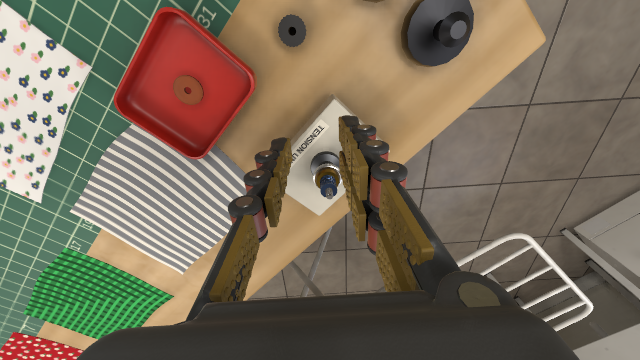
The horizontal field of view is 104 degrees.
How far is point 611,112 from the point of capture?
1.147 meters

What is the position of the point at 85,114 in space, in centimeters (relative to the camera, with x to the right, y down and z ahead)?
(-23.6, -6.6, 25.2)

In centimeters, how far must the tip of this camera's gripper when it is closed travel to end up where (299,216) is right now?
17.3

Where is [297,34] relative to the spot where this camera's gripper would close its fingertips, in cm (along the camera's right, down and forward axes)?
(-1.6, -11.0, 4.5)

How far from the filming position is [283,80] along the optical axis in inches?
9.57

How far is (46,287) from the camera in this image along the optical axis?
37.7cm

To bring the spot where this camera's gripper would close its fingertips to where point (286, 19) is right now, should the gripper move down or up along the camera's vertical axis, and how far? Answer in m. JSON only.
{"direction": "up", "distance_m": 0.119}

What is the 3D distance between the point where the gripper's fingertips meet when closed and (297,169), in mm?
95

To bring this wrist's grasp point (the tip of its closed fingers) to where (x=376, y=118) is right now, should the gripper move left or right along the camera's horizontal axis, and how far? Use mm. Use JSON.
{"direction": "right", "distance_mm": 63}

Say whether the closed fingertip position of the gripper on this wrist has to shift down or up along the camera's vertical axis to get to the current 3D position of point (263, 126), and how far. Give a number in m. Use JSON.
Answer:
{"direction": "up", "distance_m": 0.043}

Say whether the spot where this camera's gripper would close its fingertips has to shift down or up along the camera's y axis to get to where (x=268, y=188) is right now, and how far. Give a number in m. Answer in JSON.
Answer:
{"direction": "down", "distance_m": 0.018}

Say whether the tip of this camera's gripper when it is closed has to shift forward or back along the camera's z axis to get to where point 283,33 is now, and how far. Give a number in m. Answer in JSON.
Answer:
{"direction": "forward", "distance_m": 0.044}

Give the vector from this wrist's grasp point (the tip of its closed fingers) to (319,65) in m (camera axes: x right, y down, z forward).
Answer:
(0.003, -0.095, 0.069)

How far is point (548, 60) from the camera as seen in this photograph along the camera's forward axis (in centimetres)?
102.5

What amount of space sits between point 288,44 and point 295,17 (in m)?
0.021

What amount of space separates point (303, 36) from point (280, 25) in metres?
0.021

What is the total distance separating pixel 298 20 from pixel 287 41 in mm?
18

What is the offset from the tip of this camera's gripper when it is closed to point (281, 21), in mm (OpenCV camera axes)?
(-29, -117, 39)

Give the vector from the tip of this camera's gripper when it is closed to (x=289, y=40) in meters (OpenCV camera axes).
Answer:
(-0.023, -0.106, 0.047)

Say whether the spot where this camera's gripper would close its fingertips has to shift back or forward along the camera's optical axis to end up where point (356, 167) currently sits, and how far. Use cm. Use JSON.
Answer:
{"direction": "back", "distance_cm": 5.3}
